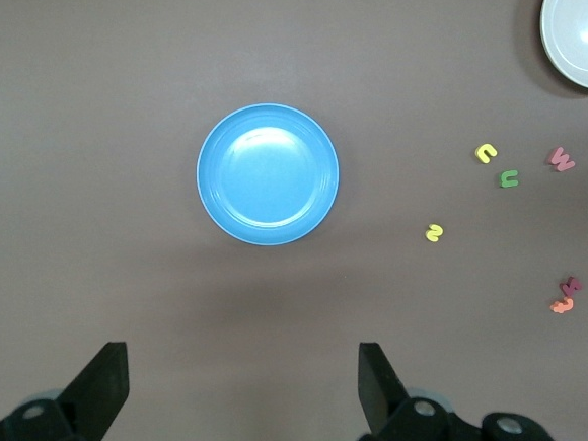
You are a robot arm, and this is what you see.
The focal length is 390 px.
(1) What's the planar correction from the current tool axis to the blue plate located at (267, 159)? Give it in cm.
Solution: 0.7 centimetres to the right / 8.7 centimetres up
(2) how much further does the gripper need to advance to be level with the blue plate
Give it in cm.
Solution: 40.5 centimetres
